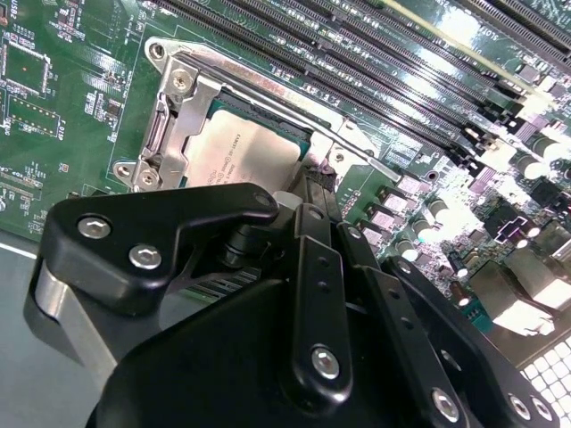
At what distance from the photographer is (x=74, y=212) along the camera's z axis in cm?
7.5

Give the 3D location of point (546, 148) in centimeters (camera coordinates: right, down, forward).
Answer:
(10.7, -2.6, 14.3)

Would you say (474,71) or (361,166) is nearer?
(474,71)

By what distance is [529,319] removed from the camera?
6.54 inches

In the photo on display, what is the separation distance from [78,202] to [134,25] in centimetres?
8.4

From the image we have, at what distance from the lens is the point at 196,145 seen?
5.69 inches

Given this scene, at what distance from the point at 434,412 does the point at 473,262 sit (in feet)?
0.45

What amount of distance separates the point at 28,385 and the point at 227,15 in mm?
199

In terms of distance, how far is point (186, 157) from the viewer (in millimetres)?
148

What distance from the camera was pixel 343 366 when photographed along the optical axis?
2.60 inches

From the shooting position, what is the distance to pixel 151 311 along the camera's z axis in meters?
0.07

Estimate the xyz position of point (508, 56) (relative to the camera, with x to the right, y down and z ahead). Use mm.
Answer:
(84, -58, 131)

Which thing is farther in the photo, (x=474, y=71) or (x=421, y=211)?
(x=421, y=211)

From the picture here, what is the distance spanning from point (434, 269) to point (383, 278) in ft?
0.34

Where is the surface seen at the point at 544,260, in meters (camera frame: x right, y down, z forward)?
(0.123, 0.023, 0.165)

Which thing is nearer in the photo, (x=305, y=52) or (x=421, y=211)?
(x=305, y=52)

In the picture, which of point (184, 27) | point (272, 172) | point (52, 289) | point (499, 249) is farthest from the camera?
point (499, 249)

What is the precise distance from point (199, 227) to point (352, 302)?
48mm

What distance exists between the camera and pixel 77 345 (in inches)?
2.85

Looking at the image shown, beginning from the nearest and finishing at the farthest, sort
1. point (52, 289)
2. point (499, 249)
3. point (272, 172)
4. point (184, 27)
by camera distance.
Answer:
point (52, 289) < point (184, 27) < point (272, 172) < point (499, 249)

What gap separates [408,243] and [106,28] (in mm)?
158

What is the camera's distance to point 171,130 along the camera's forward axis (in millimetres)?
142

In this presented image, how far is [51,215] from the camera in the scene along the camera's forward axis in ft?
0.23
